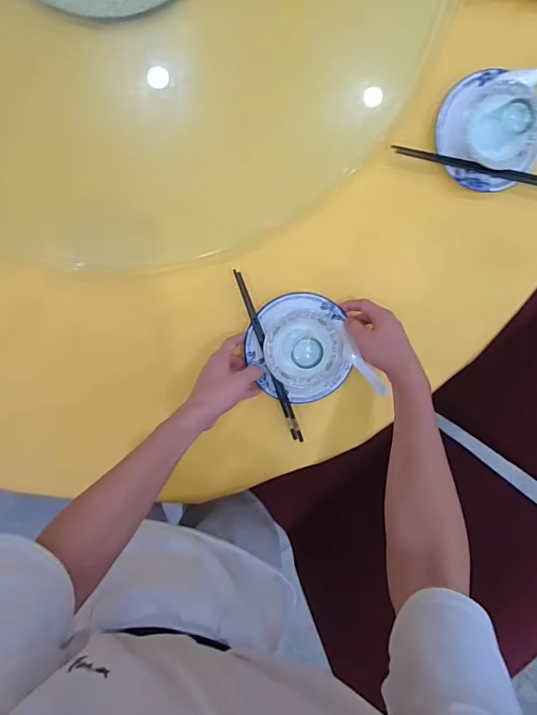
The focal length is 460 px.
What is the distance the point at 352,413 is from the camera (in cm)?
72.9

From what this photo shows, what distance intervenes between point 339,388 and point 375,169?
33.3 cm

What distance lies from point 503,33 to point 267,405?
644 millimetres

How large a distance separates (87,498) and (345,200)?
528 millimetres

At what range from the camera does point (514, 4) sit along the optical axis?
2.134ft

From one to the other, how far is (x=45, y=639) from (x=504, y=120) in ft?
2.535

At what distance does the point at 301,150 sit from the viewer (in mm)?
667

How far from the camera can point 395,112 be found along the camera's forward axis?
0.645 m

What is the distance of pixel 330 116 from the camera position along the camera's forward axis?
25.77 inches

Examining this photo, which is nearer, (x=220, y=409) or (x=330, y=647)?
(x=220, y=409)

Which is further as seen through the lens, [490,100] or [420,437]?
[490,100]

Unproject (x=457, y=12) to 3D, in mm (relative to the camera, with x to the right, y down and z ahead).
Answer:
(265, -485, 639)

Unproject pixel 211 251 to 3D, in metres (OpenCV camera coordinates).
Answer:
(-0.089, -0.165, 0.709)

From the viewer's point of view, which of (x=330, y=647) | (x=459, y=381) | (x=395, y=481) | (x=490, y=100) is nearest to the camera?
(x=395, y=481)

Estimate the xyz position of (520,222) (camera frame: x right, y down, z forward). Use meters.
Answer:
(0.368, -0.197, 0.665)

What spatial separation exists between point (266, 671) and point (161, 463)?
230mm

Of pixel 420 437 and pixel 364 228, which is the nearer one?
pixel 420 437

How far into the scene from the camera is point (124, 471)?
0.493 metres

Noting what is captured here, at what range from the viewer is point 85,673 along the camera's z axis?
30.0 centimetres

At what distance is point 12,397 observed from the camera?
32.62 inches

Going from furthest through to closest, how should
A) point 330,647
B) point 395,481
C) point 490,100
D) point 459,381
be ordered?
point 459,381 → point 330,647 → point 490,100 → point 395,481

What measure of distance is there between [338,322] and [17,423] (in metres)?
0.616

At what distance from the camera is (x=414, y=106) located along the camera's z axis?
0.644 metres
